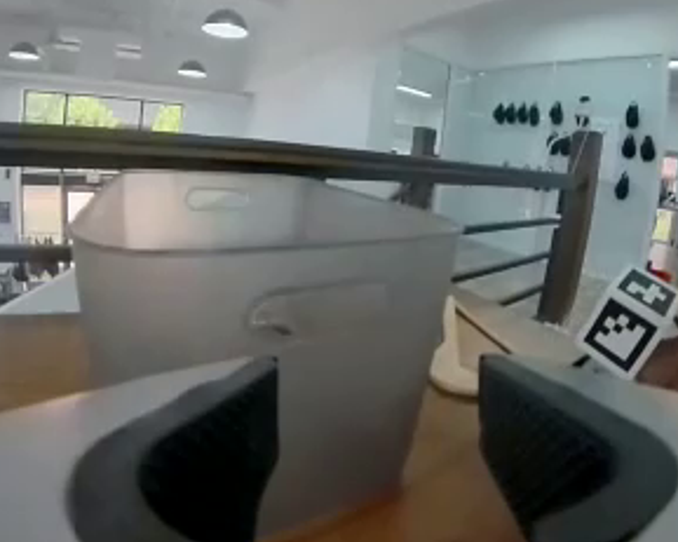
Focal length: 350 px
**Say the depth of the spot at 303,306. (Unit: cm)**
About 17.4 cm

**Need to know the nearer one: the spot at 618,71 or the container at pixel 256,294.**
The container at pixel 256,294

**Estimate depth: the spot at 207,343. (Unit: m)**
About 0.157 m

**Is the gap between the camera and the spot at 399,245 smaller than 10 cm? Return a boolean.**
False

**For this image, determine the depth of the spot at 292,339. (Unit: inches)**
About 7.0 in

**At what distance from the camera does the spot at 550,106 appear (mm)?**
About 3266 mm

